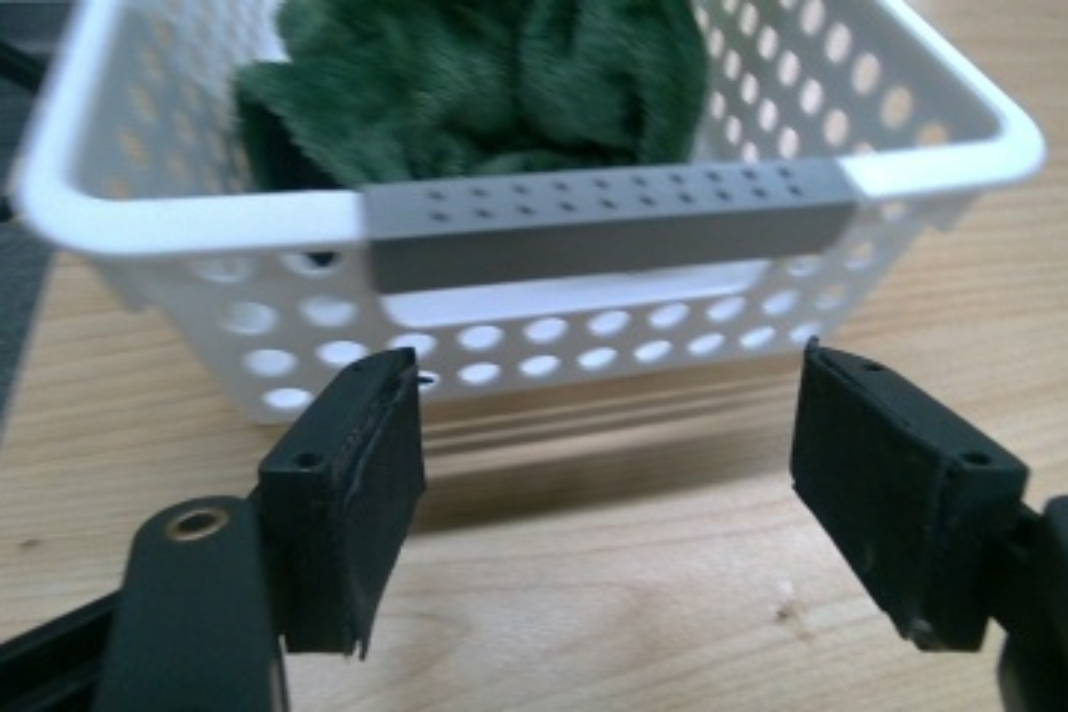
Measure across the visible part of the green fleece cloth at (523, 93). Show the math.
True size ≈ 11.6 cm
Edge pixels: (238, 93), (701, 93)
Size in the image = 701 − 238 = 463 px
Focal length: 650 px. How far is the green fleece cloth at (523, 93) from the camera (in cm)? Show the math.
Distance from the camera = focal length × true size ÷ size in the image = 650 × 11.6 ÷ 463 = 16.3 cm
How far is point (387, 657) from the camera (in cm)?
13.4
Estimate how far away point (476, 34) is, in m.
0.170
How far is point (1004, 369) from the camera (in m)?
0.181
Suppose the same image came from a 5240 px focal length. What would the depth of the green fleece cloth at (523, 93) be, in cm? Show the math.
Distance from the camera = focal length × true size ÷ size in the image = 5240 × 11.6 ÷ 463 = 131.3 cm
